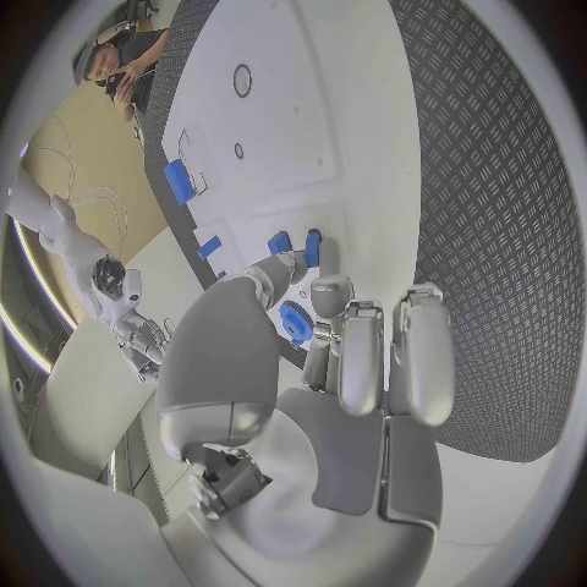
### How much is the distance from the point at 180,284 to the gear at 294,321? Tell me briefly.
About 156.1 cm apart.

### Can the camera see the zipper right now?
No

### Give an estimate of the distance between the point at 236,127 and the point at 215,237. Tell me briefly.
Somewhere around 15.3 cm.

